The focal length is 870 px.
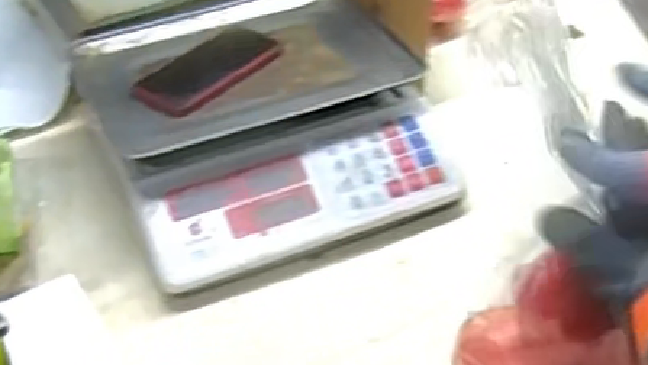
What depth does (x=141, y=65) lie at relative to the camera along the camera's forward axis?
2.945 ft

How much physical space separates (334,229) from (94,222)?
0.268 metres

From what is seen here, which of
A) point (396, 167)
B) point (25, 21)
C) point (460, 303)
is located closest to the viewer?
point (460, 303)

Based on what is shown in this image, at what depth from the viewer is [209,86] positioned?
0.860 meters

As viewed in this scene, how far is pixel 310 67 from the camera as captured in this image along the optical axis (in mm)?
877

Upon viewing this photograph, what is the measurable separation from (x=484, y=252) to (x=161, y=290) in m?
0.297

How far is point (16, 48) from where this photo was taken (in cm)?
108.9

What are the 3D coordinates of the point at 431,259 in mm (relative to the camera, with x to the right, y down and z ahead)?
(98, 71, 812)

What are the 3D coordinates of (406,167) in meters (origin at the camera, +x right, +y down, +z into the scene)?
(0.081, -0.016, 0.860)

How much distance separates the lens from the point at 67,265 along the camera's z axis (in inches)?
33.21

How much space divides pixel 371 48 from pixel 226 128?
0.185 meters

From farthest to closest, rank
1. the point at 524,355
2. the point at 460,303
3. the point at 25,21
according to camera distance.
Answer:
the point at 25,21, the point at 460,303, the point at 524,355

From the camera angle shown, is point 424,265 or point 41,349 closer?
point 41,349

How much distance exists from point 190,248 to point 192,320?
0.215ft

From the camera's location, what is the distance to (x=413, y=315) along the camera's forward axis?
0.776 m

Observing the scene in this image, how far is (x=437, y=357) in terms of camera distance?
73.8 cm

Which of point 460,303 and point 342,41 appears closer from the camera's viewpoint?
point 460,303

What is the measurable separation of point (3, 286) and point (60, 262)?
7.5 centimetres

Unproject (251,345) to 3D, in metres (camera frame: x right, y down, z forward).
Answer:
(-0.064, 0.142, 0.767)

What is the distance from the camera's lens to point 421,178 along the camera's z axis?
860 mm

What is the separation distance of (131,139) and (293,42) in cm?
20.8

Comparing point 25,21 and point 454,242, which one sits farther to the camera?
point 25,21

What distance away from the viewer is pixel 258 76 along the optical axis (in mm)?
870
